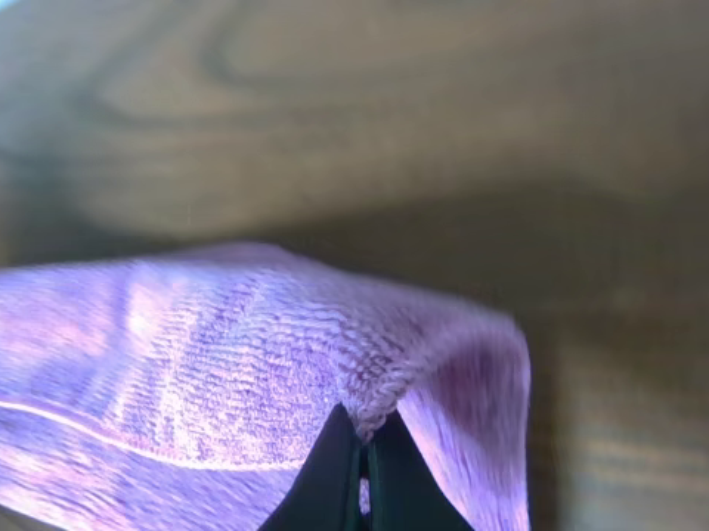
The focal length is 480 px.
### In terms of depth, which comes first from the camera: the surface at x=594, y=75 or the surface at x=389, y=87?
The surface at x=594, y=75 is the nearer one.

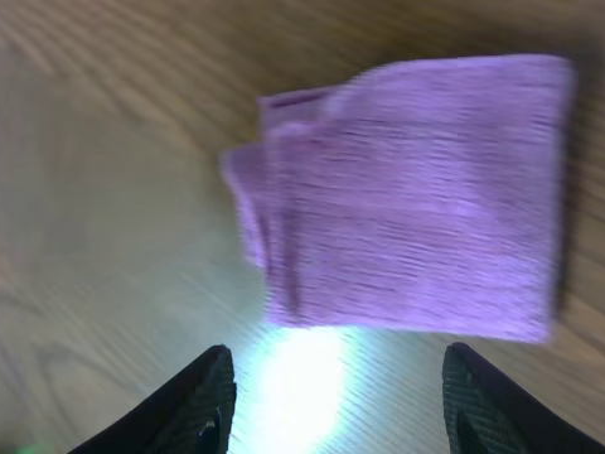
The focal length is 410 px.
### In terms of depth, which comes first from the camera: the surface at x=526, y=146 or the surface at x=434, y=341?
The surface at x=526, y=146 is the nearer one.

